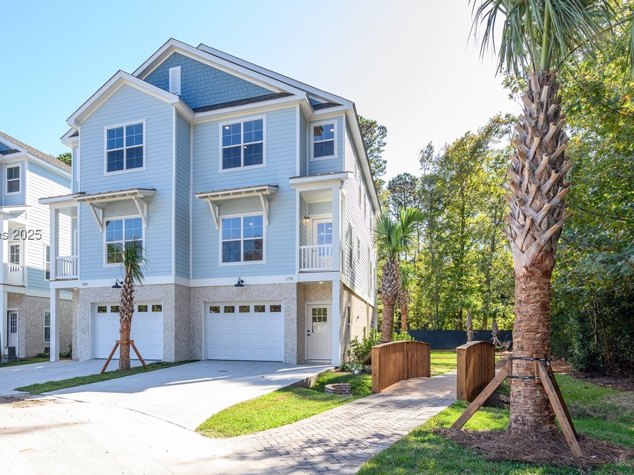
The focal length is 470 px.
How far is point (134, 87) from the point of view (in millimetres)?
17410

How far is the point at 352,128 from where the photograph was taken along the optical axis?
18.0 meters

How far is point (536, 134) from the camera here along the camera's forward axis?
648 centimetres

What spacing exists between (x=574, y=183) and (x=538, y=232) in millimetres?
7171

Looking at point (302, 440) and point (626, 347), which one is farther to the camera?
point (626, 347)

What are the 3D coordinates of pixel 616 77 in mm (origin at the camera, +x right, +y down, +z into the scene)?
(7658, -4082, 12087)

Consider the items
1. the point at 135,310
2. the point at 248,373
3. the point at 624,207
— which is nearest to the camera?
the point at 624,207

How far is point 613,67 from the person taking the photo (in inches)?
481

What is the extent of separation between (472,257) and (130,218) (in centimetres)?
2430

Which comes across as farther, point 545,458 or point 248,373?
point 248,373

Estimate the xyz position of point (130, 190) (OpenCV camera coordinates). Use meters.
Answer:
(-6.42, -1.63, 16.23)

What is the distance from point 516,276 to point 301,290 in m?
10.2

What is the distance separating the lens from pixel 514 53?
679 cm

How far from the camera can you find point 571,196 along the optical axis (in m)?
12.1

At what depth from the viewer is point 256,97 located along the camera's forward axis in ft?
56.1

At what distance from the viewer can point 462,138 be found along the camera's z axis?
110 ft

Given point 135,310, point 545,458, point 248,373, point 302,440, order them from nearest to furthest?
point 545,458 → point 302,440 → point 248,373 → point 135,310

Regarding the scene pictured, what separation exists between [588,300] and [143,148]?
14.9 meters

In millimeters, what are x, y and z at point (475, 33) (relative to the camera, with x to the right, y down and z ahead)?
(2361, -3046, 7061)

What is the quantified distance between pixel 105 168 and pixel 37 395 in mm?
9588

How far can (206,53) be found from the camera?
17960 mm

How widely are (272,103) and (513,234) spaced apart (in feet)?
37.9

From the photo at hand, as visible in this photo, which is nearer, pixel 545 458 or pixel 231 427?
pixel 545 458
